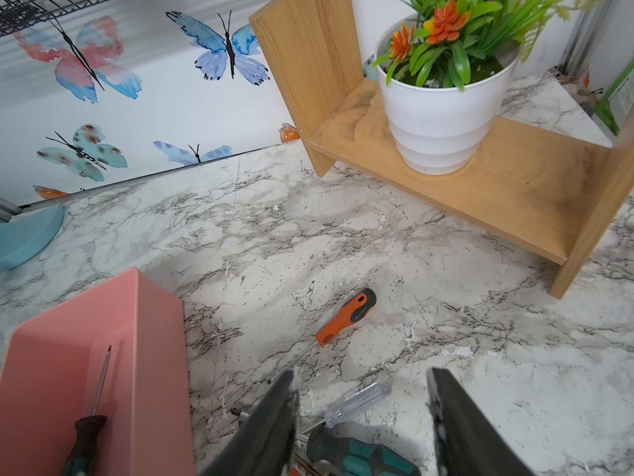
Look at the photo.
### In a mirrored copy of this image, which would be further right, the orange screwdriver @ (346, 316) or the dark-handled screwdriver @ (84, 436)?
the dark-handled screwdriver

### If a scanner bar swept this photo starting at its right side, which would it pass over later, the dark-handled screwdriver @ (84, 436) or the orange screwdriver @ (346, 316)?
the dark-handled screwdriver

